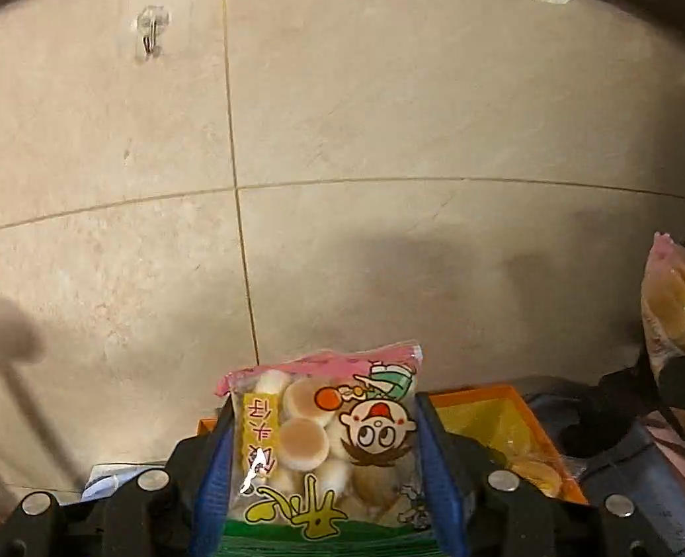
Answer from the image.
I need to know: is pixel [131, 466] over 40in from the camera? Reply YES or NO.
NO
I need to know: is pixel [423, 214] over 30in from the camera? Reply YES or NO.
NO
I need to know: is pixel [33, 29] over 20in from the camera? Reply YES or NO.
NO
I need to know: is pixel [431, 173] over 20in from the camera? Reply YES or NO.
NO
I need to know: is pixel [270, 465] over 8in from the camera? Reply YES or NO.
NO
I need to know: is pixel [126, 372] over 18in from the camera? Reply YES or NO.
NO
